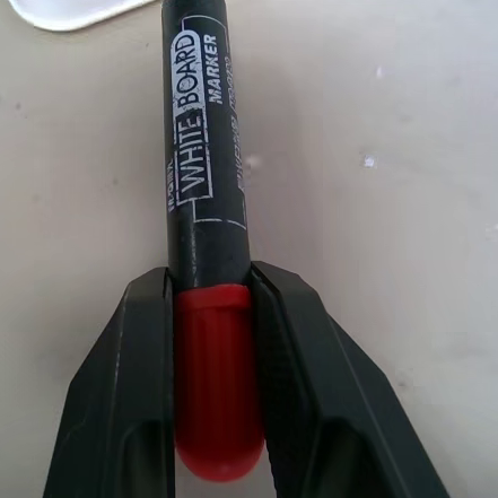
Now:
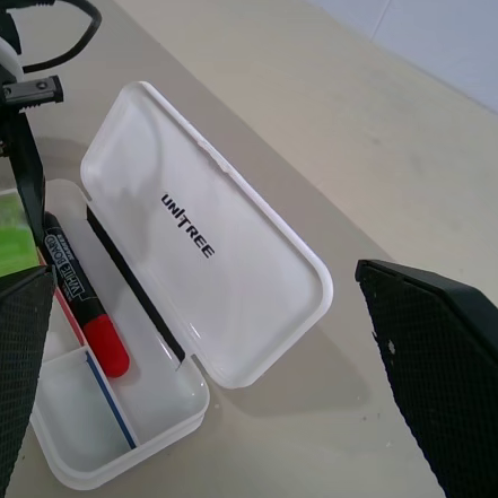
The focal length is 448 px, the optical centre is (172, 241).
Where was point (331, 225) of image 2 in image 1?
out of view
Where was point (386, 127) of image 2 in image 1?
out of view
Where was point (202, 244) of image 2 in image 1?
out of view
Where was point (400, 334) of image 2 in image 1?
on the gripper
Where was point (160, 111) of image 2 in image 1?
out of view
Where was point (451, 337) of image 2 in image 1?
on the gripper
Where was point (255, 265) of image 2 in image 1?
out of view
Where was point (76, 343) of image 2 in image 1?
out of view
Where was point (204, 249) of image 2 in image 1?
out of view
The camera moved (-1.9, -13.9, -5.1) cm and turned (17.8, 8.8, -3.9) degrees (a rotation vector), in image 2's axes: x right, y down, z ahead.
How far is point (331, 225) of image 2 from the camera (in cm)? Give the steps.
Same point in image 1: out of view, so can't triangulate
Depth by eye ≈ 38.4 cm
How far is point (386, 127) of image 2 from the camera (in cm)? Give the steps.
Same point in image 1: out of view, so can't triangulate
Depth by eye ≈ 51.6 cm
